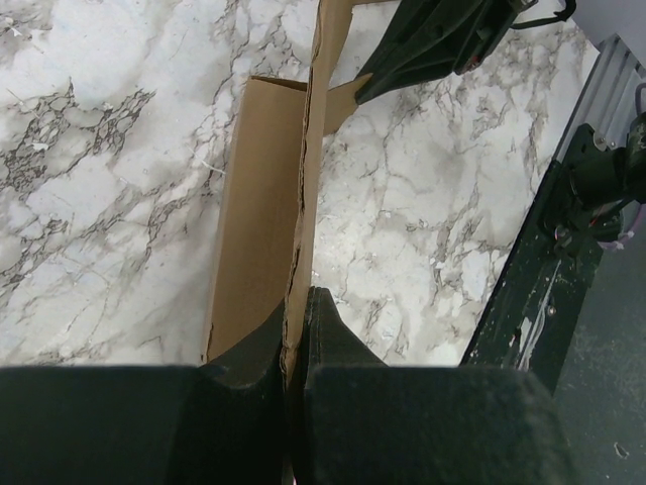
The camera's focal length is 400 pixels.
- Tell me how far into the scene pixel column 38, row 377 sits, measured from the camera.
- 0.033 meters
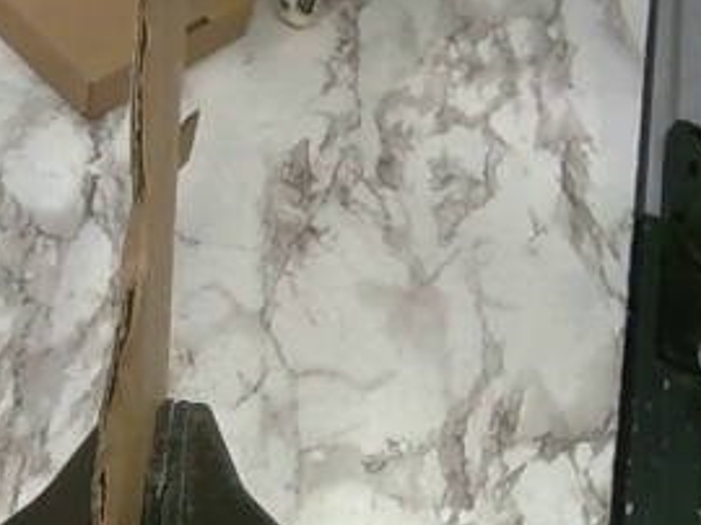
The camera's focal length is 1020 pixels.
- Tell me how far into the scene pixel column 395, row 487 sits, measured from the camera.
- 0.496 meters
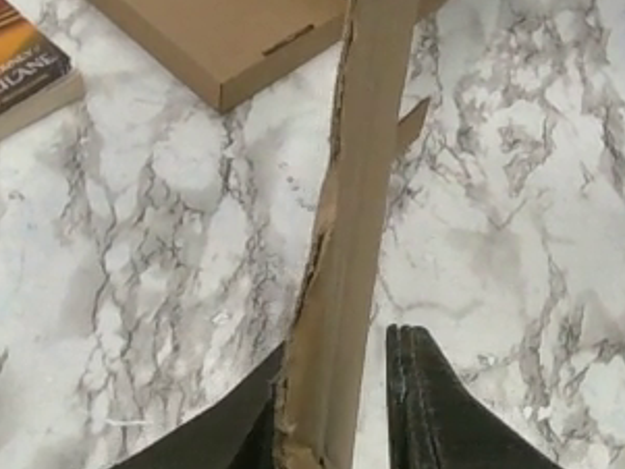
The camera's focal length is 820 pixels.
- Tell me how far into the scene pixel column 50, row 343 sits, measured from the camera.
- 0.458 meters
